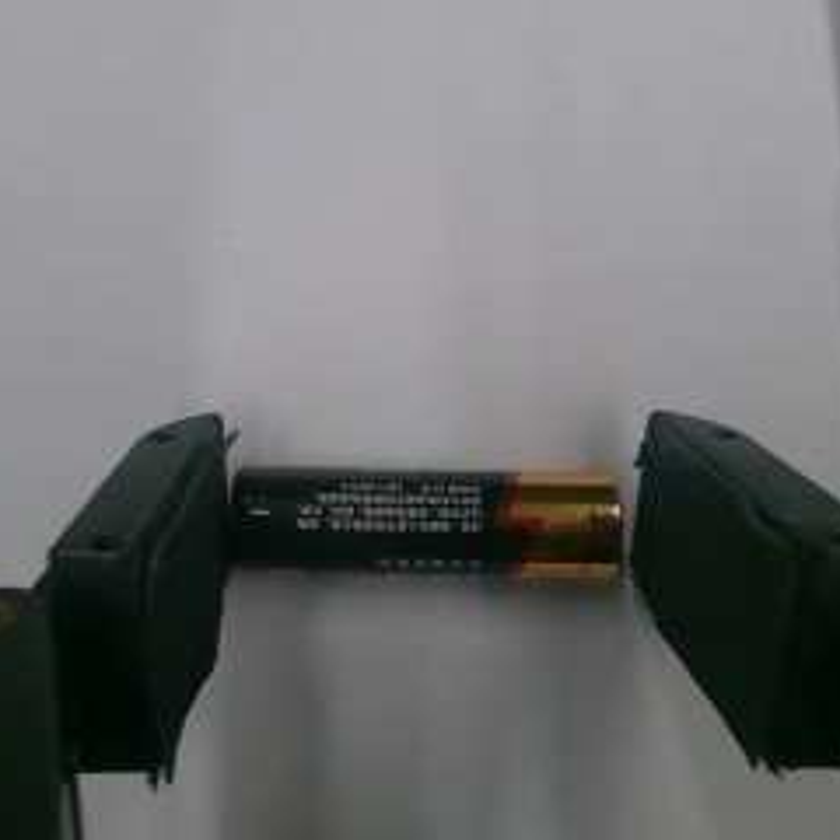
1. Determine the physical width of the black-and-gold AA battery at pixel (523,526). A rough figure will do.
13 millimetres
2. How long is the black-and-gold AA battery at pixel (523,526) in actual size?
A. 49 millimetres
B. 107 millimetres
A
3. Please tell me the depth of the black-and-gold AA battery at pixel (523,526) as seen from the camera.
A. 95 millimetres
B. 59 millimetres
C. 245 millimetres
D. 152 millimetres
A
